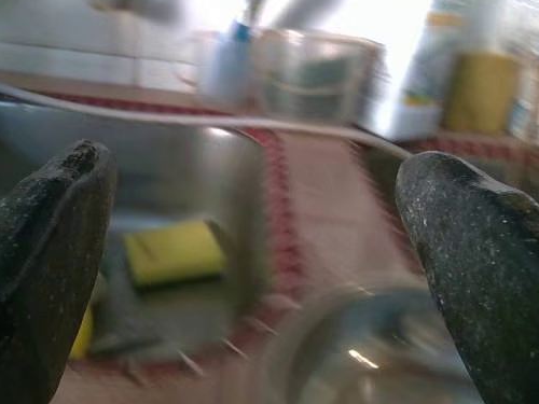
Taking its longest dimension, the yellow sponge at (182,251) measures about nine centimetres.
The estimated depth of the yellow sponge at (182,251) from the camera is forty-six centimetres.
